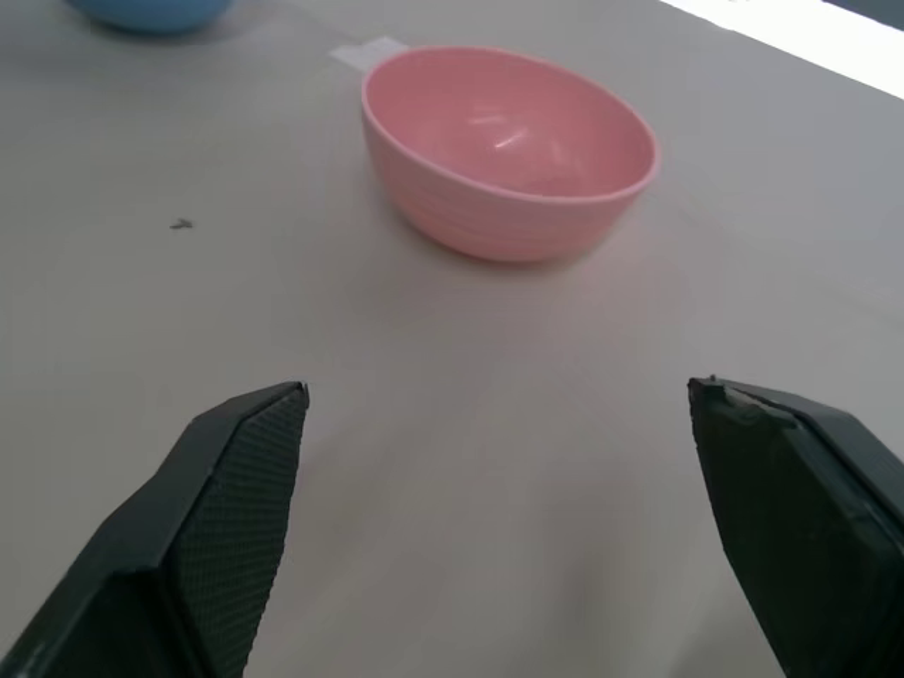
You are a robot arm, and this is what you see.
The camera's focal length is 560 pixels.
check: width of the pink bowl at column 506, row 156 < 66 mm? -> no
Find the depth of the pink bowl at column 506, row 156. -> About 11.4 in from the camera.
